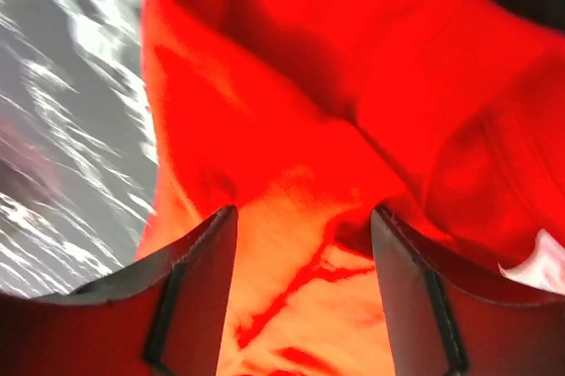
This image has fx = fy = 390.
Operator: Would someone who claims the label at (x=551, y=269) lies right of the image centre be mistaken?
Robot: no
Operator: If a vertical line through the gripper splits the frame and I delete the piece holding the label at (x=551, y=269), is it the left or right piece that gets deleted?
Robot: right
